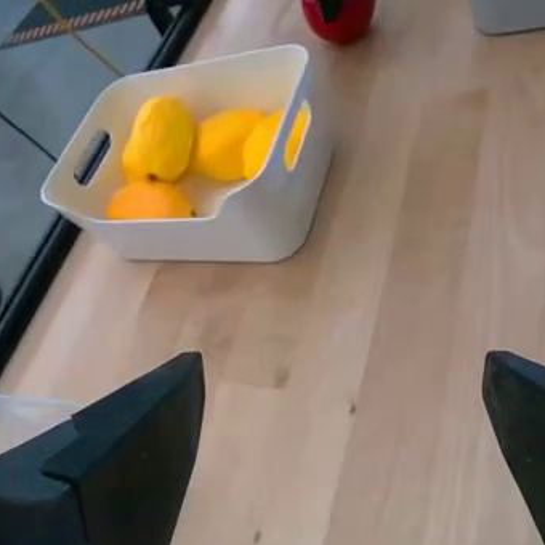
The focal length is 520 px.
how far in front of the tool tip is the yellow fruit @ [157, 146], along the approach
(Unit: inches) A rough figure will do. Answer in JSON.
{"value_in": 12}

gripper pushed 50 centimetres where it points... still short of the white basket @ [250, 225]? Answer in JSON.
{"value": false}

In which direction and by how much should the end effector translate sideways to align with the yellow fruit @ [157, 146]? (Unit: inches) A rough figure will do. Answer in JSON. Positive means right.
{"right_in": -4}

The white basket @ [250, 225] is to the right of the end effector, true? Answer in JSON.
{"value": false}

